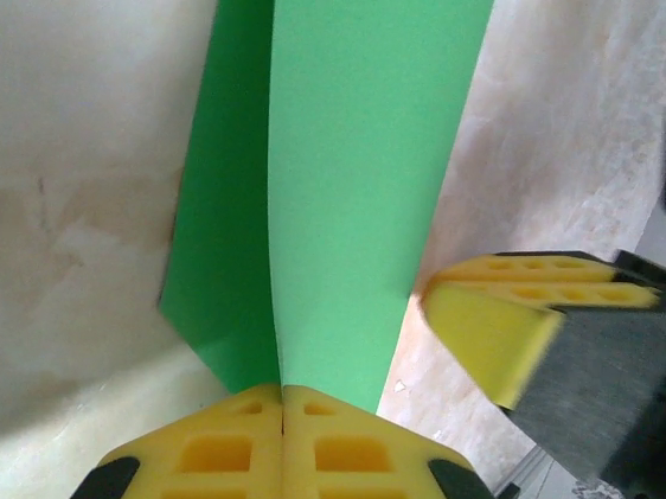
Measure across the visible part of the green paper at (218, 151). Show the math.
Actual size: about 8.0 cm
Endpoints: (217, 7), (220, 378)
Size in pixels = sqrt((220 - 217)^2 + (378 - 7)^2) = 371 px
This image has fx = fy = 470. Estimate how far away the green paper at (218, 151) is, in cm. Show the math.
Distance from the camera = focal length * actual size / size in pixels = 470 * 8.0 / 371 = 10.1 cm
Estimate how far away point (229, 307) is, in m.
0.102
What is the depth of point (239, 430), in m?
0.072
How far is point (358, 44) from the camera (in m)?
0.107
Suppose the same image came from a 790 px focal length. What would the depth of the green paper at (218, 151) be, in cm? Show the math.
Distance from the camera = focal length * actual size / size in pixels = 790 * 8.0 / 371 = 17.0 cm
